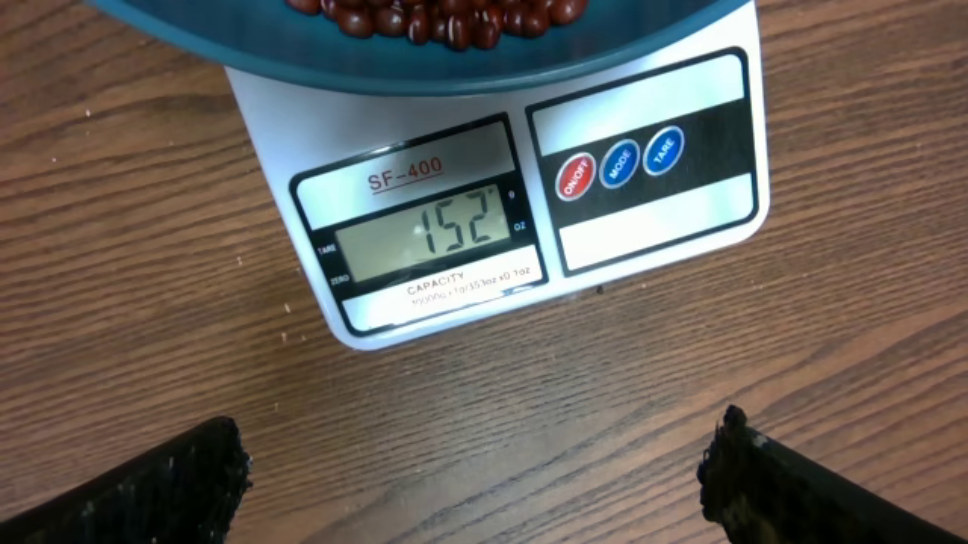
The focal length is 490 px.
How far away from the viewer does the scale sit?
(A) 8.6 in (B) 6.0 in (C) 17.4 in (D) 12.2 in
=> B
From the camera, how far is the display at 445,227?
(A) 12.8 in (B) 6.1 in (C) 2.9 in (D) 1.4 in
=> B
Estimate, in the real 3D scene, the distance from the display at 445,227 to the scale at 472,204.
=> 0.4 in
Find the true width of the display at 445,227.
=> 0.7 in
how long the display at 445,227 in real life
(A) 2.0 in (B) 3.3 in (C) 5.5 in
=> A
